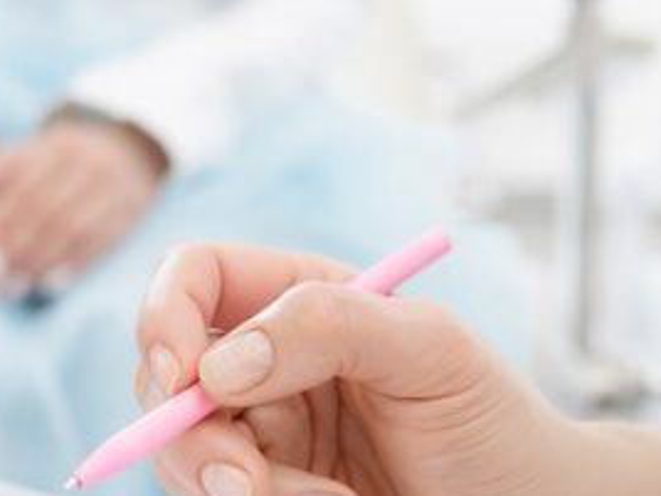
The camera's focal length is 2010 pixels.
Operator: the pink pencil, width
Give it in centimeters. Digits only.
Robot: 0.9
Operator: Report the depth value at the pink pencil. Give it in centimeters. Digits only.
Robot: 58.2
